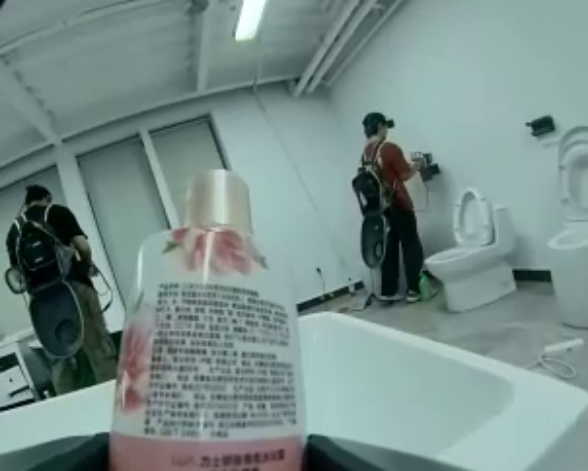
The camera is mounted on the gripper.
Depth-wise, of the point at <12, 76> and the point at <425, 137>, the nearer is the point at <12, 76>.
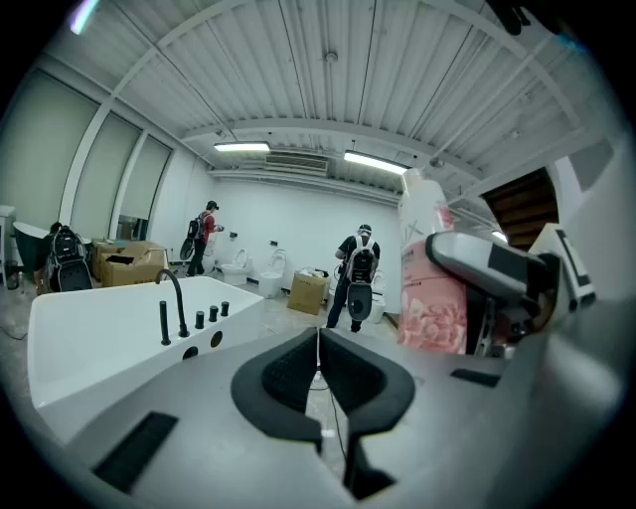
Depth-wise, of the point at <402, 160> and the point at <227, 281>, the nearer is the point at <402, 160>.
